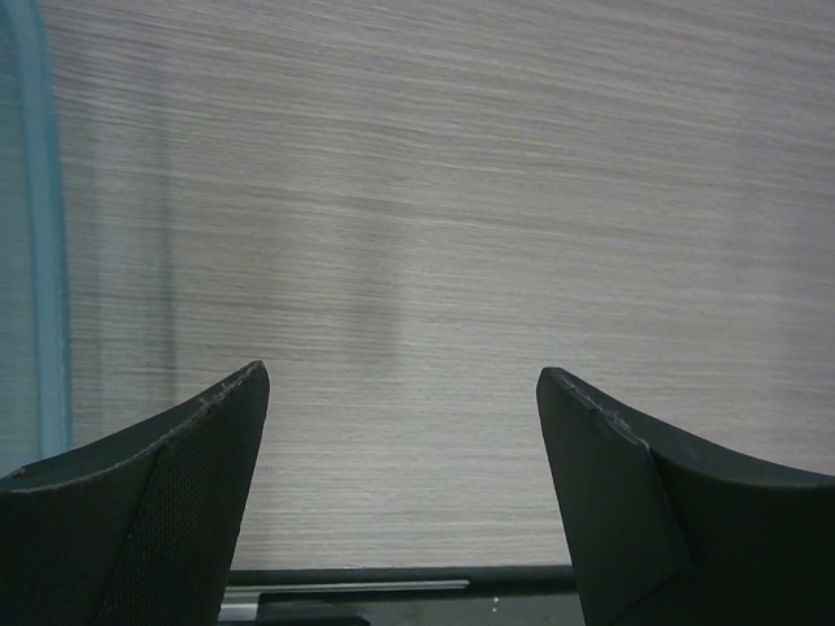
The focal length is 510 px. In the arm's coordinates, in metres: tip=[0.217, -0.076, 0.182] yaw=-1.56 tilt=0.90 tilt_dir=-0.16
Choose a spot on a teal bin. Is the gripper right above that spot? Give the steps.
Teal bin: pixel (35, 404)
Where the gripper would land: (352, 345)
Offset right in the image ≈ -0.173 m
Offset up in the image ≈ -0.031 m
Image right, in the arm's axes = (cos(yaw), sin(yaw)) = (cos(-1.56), sin(-1.56)) = (0.011, -1.000)
Image up, in the arm's axes = (-sin(yaw), cos(yaw)) = (1.000, 0.011)
Move = offset right · image right + offset up · image up = -0.173 · (0.011, -1.000) + (-0.031) · (1.000, 0.011) = (-0.033, 0.173) m
Goal = tip + move = (0.217, -0.076) + (-0.033, 0.173) = (0.184, 0.097) m
Distance to move = √((-0.033)² + 0.173²) = 0.176 m
Lined up (within 0.02 m)? 0.176 ≥ 0.02, so no
